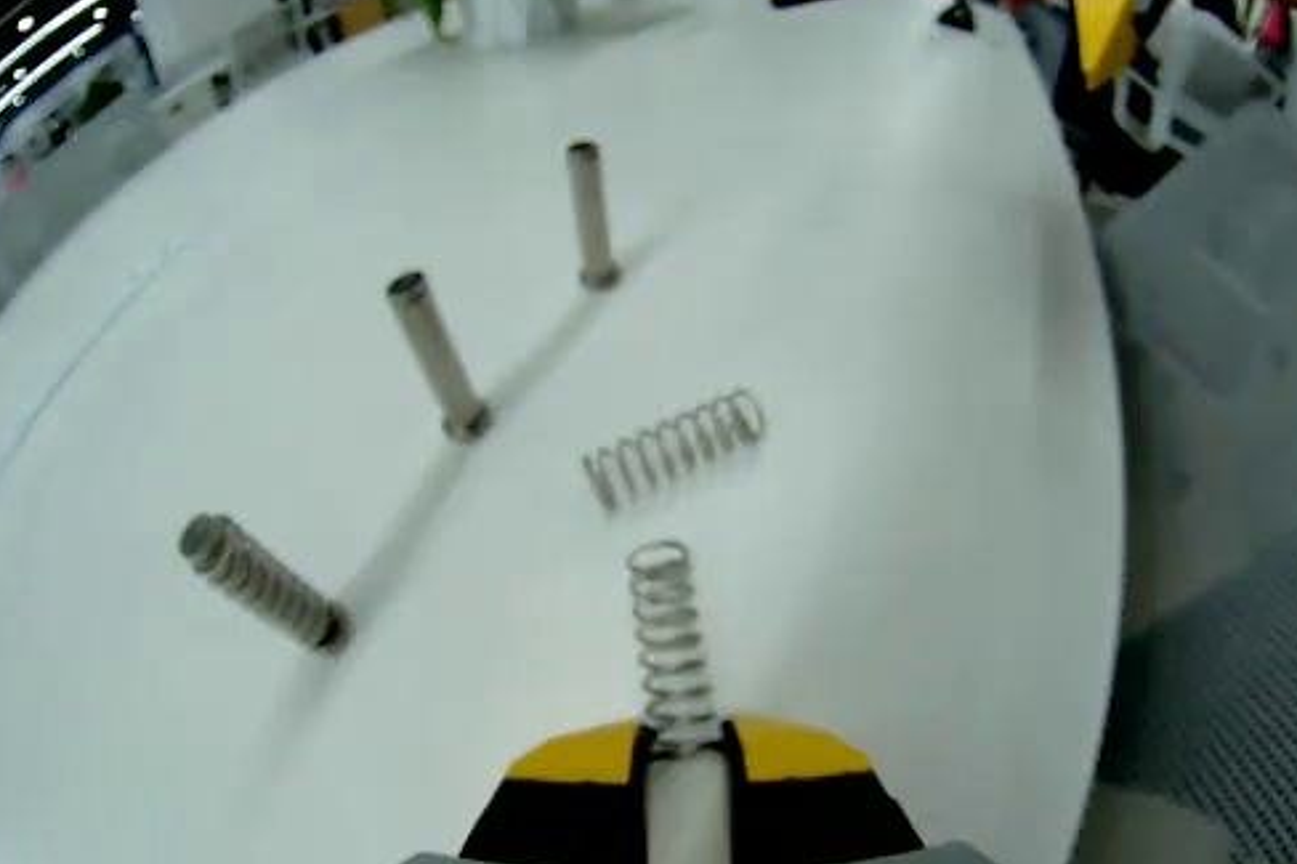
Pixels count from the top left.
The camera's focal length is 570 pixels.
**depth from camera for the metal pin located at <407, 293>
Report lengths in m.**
0.125

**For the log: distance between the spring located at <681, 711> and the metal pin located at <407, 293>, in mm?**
120

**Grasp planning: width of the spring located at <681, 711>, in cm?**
1.6

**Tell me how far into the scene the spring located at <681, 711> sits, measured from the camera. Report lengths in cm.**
12.1

